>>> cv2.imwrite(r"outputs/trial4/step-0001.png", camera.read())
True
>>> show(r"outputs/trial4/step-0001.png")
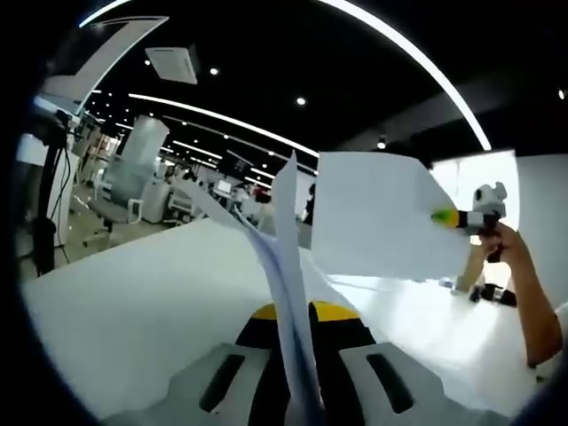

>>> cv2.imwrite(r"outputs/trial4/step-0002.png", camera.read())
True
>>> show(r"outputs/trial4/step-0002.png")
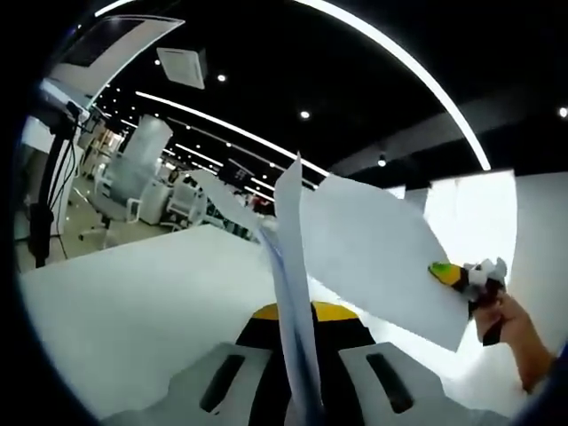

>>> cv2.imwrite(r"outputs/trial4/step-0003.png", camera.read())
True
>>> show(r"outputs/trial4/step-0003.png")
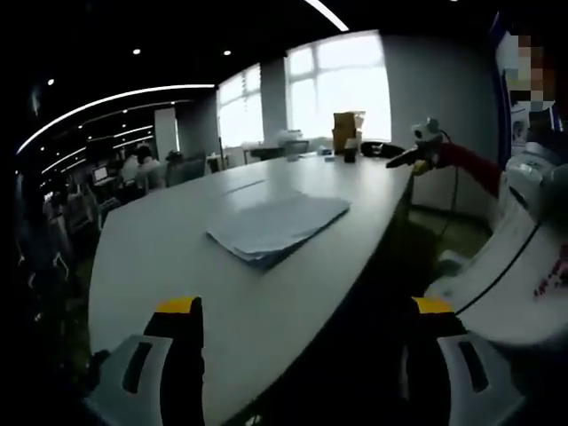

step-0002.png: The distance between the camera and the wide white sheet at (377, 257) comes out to 0.23 meters.
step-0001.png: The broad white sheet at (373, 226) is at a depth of 0.28 meters.
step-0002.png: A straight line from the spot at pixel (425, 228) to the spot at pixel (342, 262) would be 0.17 meters long.
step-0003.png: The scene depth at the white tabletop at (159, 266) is 0.26 meters.
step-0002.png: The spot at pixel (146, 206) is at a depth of 2.44 meters.
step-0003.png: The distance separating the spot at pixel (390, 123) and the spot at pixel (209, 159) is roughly 3.10 meters.
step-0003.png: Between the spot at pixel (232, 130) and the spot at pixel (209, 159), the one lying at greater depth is the spot at pixel (232, 130).
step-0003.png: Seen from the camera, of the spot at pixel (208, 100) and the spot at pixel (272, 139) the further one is the spot at pixel (208, 100).
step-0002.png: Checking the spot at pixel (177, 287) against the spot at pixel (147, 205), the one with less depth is the spot at pixel (177, 287).
